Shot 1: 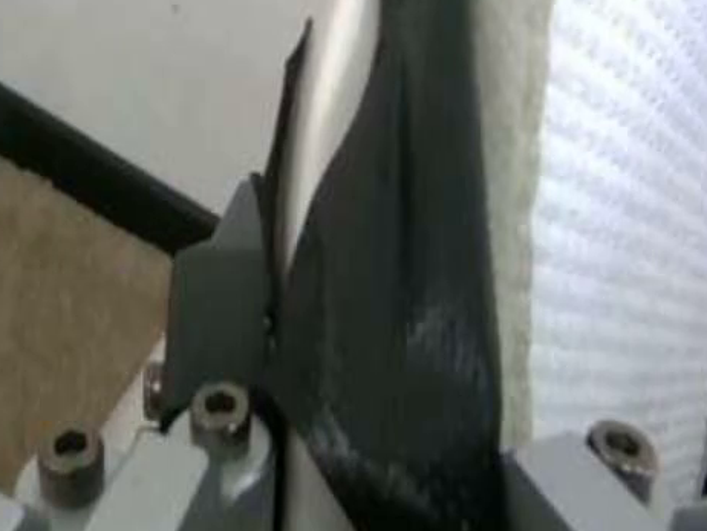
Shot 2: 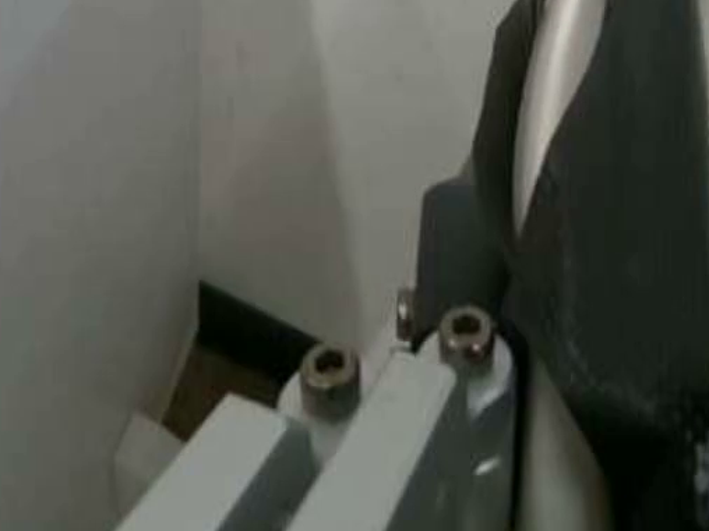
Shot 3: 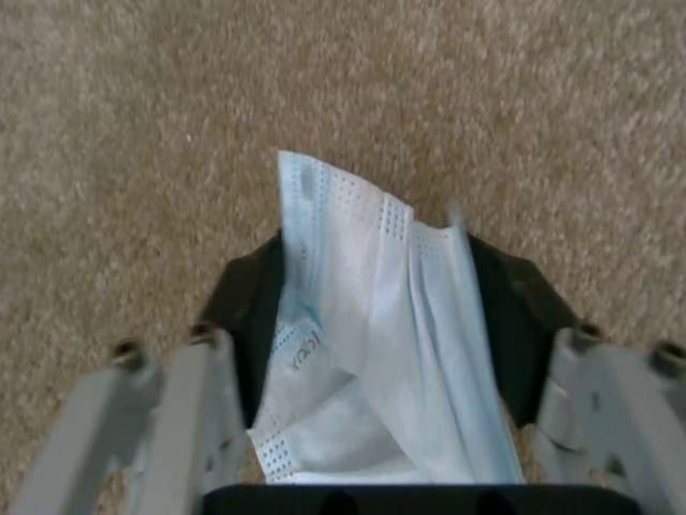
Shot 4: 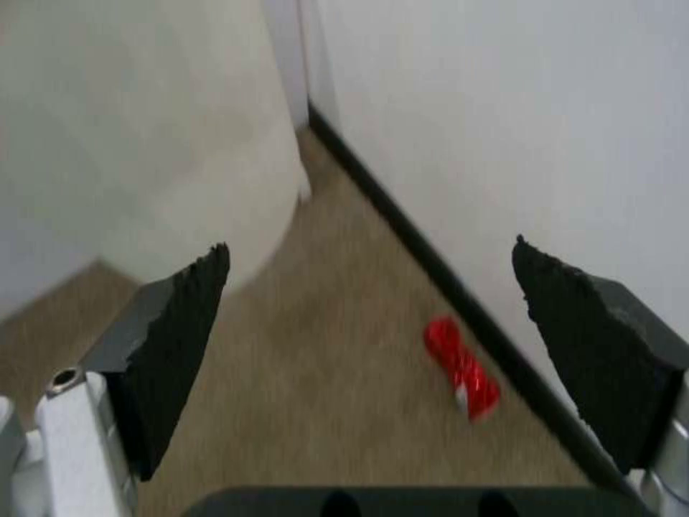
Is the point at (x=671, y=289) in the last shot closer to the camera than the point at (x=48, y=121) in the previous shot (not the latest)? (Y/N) N
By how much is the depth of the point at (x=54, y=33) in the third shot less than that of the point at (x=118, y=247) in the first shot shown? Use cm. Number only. 43.0
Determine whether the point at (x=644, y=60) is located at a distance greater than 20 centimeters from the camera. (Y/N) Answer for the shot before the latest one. N
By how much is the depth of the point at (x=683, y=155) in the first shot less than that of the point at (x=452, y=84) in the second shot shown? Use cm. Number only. 15.8
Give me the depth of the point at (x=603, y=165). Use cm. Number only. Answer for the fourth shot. 30.3
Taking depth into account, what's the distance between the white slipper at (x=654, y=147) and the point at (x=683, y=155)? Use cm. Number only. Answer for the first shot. 1.4
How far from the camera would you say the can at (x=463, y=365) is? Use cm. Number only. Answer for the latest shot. 50.3
